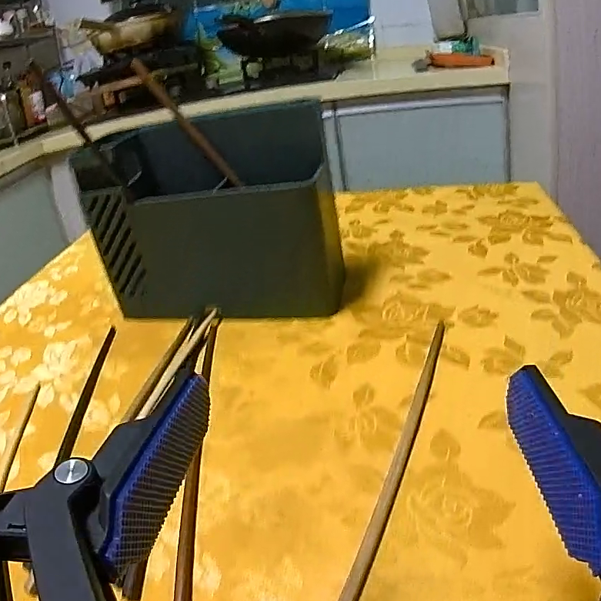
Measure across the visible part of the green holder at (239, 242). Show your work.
Physical size ≈ 15.8 cm
Opposite edges: (198, 115), (215, 309)
Size in the image = √((215 − 198)² + (309 − 115)²) = 195 px
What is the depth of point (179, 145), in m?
0.36
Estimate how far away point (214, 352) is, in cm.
34.9
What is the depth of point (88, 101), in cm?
131.1
